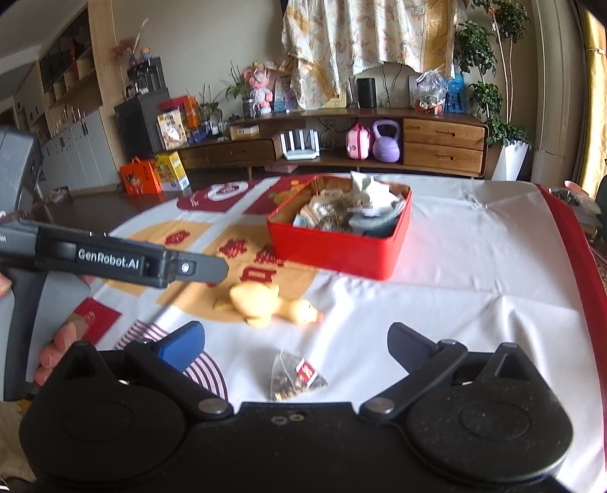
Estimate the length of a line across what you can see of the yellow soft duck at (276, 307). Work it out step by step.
Physical span ≈ 10.8 cm
Edges: (229, 300), (321, 314)
Apparent span = sqrt((321 - 229)^2 + (314 - 300)^2) = 93 px
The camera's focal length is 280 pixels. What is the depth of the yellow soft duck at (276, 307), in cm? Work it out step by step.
Distance = focal length * physical span / apparent span = 280 * 10.8 / 93 = 32.5 cm
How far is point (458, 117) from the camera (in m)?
1.34
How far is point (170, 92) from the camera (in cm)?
209.7
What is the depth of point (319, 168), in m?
2.00
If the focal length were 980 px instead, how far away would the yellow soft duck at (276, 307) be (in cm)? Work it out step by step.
Distance = focal length * physical span / apparent span = 980 * 10.8 / 93 = 113.8 cm
